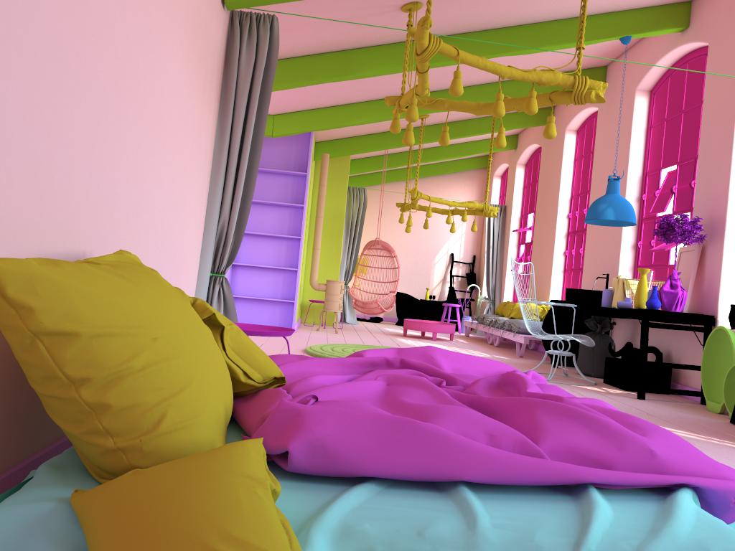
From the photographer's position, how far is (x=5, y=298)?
4.79 ft

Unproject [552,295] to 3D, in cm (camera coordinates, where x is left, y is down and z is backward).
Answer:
(-295, 20, -1017)

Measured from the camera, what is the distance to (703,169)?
20.5ft

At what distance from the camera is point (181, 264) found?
4.02 m

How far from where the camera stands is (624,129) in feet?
26.4

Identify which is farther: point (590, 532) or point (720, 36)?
point (720, 36)

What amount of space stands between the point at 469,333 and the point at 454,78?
30.5 feet

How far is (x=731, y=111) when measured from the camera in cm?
588

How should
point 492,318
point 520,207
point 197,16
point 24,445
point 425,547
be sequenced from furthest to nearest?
point 520,207 > point 492,318 > point 197,16 > point 24,445 > point 425,547

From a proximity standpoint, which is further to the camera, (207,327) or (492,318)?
(492,318)

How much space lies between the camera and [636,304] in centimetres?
605

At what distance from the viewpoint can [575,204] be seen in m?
10.0

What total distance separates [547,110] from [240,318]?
6164mm

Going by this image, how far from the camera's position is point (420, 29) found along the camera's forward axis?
162 inches

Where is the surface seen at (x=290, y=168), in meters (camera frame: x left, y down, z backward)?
(1.15, -1.71, -9.52)

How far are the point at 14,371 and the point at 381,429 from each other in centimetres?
113

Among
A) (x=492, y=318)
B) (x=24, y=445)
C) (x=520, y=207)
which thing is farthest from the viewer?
(x=520, y=207)

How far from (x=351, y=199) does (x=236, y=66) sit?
323 inches

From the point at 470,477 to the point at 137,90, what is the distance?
219 cm

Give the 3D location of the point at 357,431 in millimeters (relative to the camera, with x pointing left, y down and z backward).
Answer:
(27, 413, -1765)

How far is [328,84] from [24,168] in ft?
19.9

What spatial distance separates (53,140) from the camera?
6.70 ft

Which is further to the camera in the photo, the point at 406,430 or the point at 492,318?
the point at 492,318
